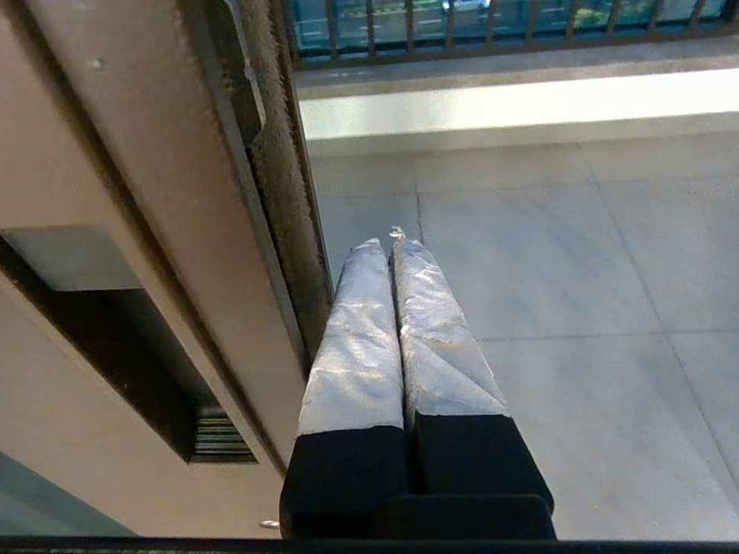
Seen from the camera, of the spot at 707,443 and the spot at 491,265 the further one is the spot at 491,265.
The spot at 490,122 appears at a camera distance of 163 centimeters.
In camera coordinates, the spot at 512,101 has a depth of 158 centimeters.
The spot at 546,309 has a depth from the camera of 130 centimeters.
From where the picture was taken, the spot at 550,229 is about 146 centimeters away.
